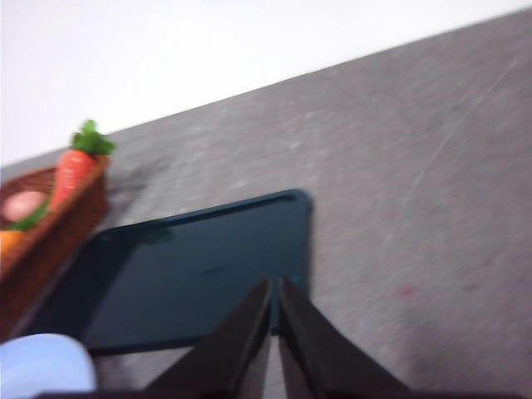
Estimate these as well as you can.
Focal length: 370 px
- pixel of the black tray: (199,274)
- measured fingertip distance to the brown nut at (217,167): not in the image
